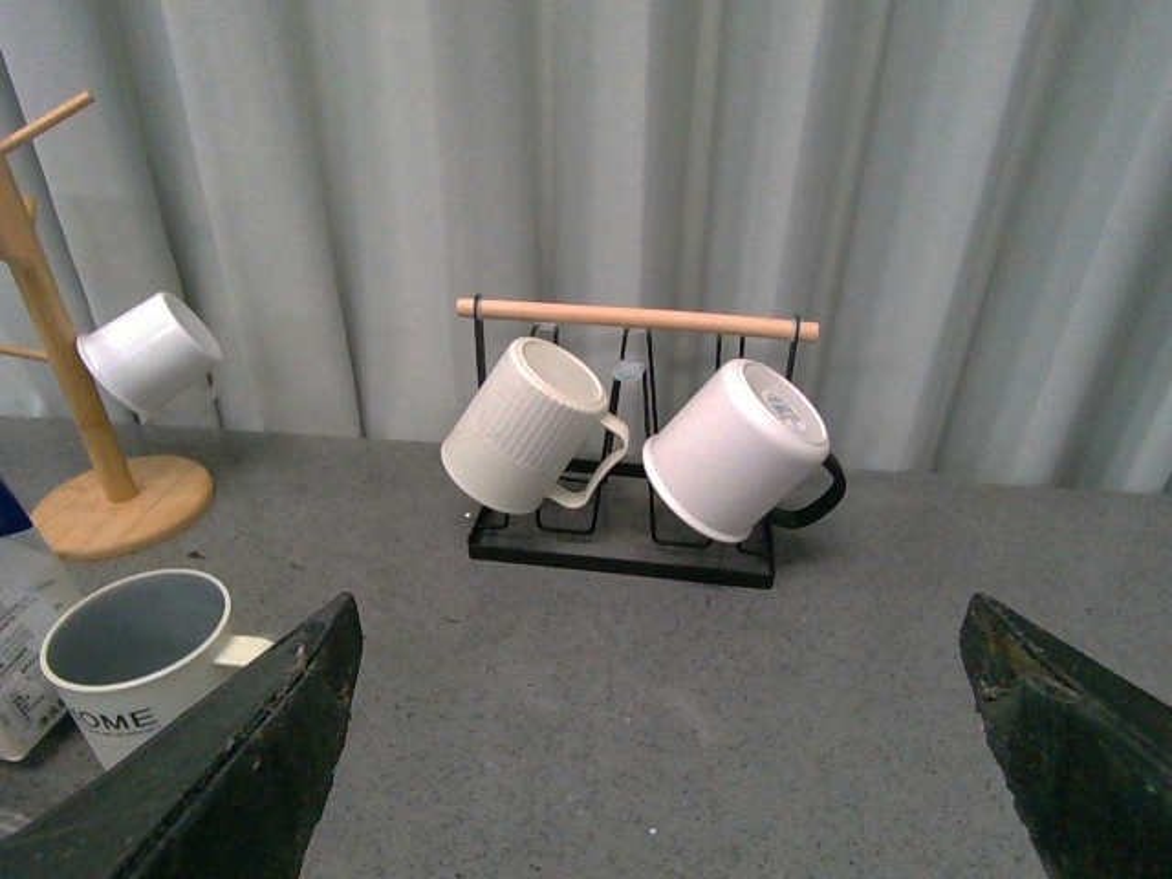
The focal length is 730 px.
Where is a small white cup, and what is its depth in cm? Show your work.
Pixel: (152, 352)
Edges: (109, 395), (212, 335)
Size in the image = sqrt((212 - 109)^2 + (395 - 335)^2) = 119 px
True size ≈ 8.4 cm
Distance from the camera = focal length * true size / size in the image = 730 * 8.4 / 119 = 51.5 cm
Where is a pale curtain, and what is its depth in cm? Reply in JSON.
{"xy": [552, 149], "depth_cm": 58.7}
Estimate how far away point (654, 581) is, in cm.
53.1
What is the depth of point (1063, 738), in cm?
8.0
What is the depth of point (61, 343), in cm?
50.7
